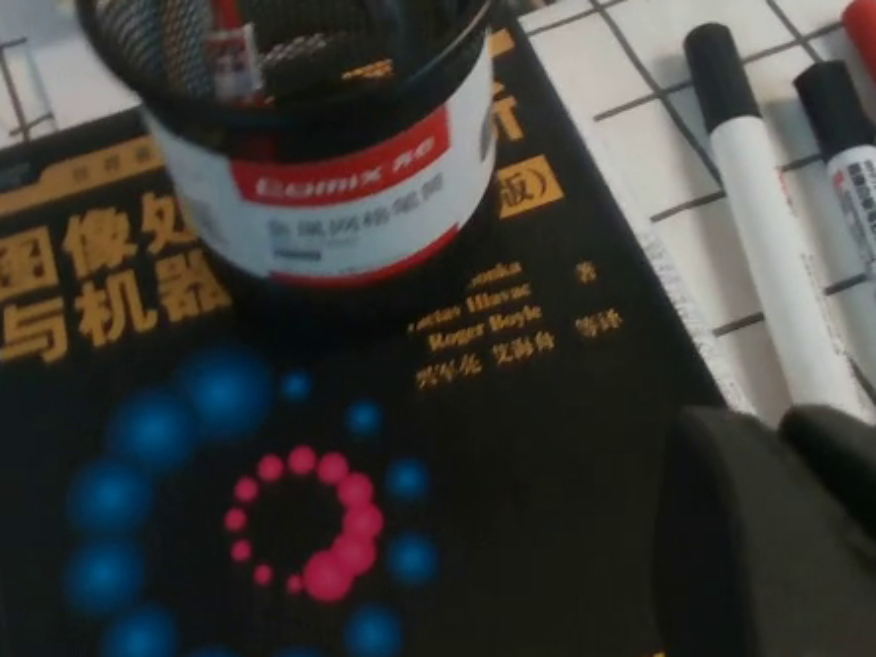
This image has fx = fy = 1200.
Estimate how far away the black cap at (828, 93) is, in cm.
36.4
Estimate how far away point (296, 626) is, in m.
0.272
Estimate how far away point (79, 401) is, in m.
0.313
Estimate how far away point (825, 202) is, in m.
0.345
